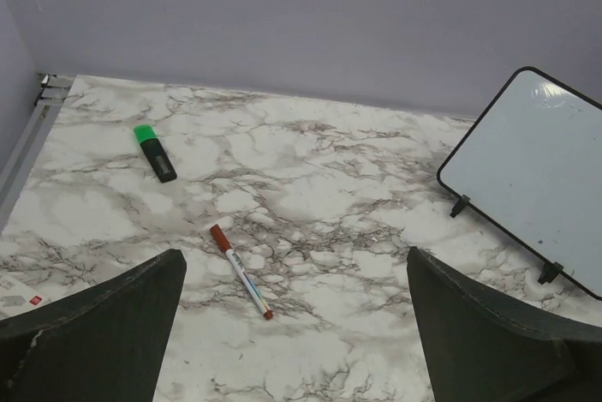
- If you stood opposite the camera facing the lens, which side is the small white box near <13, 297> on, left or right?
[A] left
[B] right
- B
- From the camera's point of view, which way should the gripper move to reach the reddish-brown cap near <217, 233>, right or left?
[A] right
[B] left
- B
